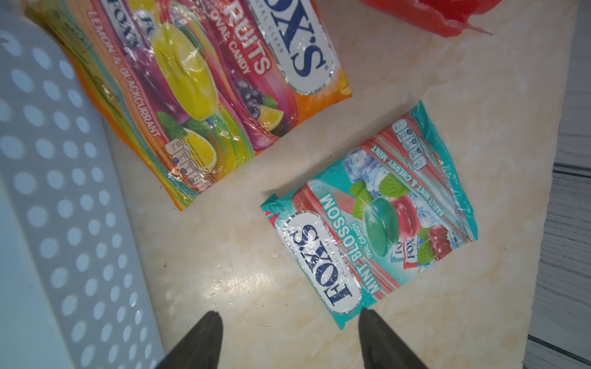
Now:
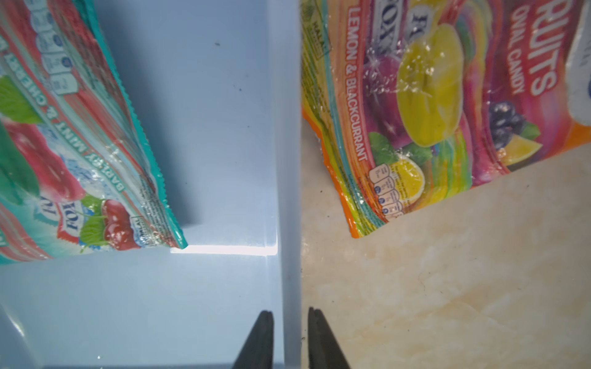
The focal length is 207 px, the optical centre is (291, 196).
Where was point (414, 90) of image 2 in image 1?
[177, 75]
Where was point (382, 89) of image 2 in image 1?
[152, 76]
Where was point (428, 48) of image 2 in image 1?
[169, 42]
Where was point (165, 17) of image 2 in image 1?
out of view
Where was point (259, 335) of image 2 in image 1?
on the gripper
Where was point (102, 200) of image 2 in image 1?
out of view
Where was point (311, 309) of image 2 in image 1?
moved
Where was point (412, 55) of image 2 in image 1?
[158, 48]
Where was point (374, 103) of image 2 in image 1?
[151, 87]
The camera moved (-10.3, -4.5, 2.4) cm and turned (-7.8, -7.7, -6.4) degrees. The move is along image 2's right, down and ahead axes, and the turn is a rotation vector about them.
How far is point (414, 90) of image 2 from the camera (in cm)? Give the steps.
Match in image 1: (177, 75)
Lens distortion: small, but non-square pixels can throw off triangulation
Depth ~ 9.8 cm
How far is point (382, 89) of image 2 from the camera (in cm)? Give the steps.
Match in image 1: (152, 76)
Lens distortion: small, but non-square pixels can throw off triangulation
Depth ~ 10.0 cm
